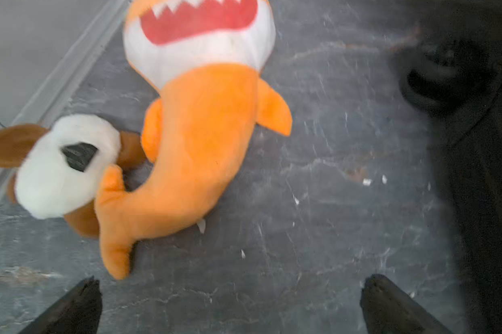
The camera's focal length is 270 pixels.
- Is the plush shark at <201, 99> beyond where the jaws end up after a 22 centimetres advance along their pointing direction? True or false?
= false
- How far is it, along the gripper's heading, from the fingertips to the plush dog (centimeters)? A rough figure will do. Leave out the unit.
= 9
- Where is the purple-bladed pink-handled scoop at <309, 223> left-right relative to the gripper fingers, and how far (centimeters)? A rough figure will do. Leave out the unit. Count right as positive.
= purple-bladed pink-handled scoop not found
